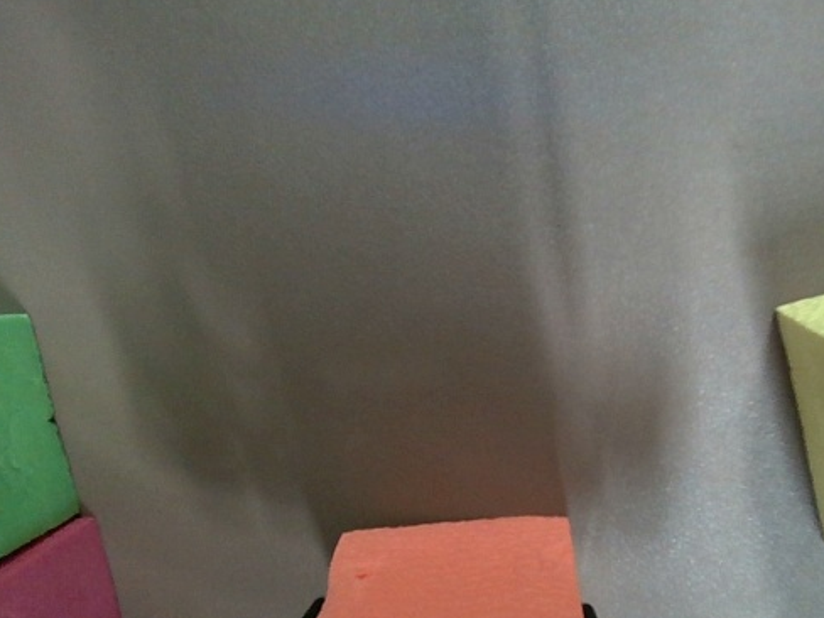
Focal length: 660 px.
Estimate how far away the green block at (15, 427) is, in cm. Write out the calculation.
True size ≈ 6.1 cm
Edges: (15, 314), (15, 551)
Size in pixels = 551 - 314 = 237 px
Distance = focal length * true size / size in pixels = 660 * 6.1 / 237 = 17.0 cm
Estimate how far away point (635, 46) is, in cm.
13.8
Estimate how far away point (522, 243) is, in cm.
15.2
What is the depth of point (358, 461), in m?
0.173
